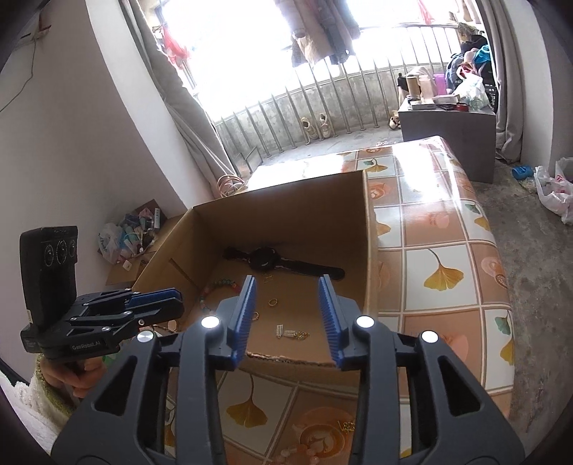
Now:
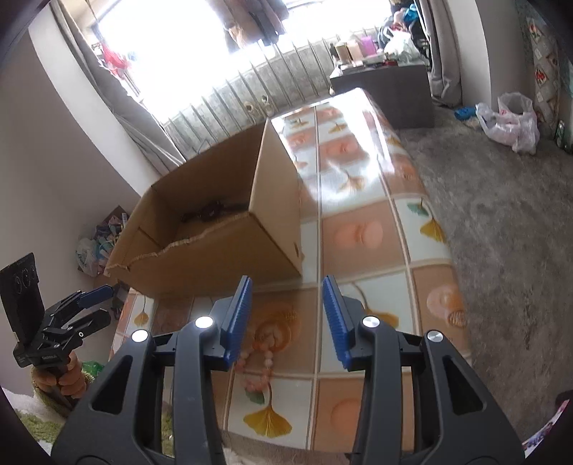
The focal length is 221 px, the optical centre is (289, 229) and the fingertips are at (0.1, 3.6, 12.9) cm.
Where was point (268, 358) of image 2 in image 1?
[312, 462]
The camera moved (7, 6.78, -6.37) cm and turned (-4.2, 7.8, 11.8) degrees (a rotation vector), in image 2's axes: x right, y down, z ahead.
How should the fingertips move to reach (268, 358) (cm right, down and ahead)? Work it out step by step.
Match in image 1: (312, 462)
Lens distortion: too large to triangulate
Depth by eye ≈ 20.3 cm
Right of the camera ≈ -2.2 cm
Down from the camera ≈ 13.5 cm
Offset = (right, down, depth) - fingertips = (-2.2, 13.5, 20.3) - (0.1, 3.6, 12.9) = (-2.3, 9.9, 7.4) cm
Would closing now pinch that exact spot? no
